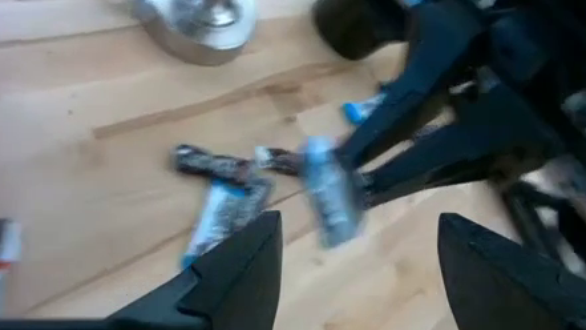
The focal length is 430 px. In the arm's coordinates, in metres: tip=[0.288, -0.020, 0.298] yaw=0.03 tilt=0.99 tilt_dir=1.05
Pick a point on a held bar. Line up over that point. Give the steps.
Held bar: at (332, 200)
Spot straight below the gripper: (87, 318)
Error right in the picture ≈ -0.003 m
Error up in the picture ≈ 0.010 m
Picture right, in the arm's axes = (cos(yaw), sin(yaw)) = (cos(0.03), sin(0.03)) = (1.000, 0.030)
Picture up, in the arm's axes = (-sin(yaw), cos(yaw)) = (-0.030, 1.000)
Move = error right · picture right + error up · picture up = -0.003 · (1.000, 0.030) + 0.010 · (-0.030, 1.000) = (-0.003, 0.010) m
Target = tip + move = (0.288, -0.020) + (-0.003, 0.010) = (0.285, -0.010) m
Distance to move = √((-0.003)² + 0.010²) = 0.010 m
Lined up before moving (within 0.02 m)? 0.010 < 0.02, so yes
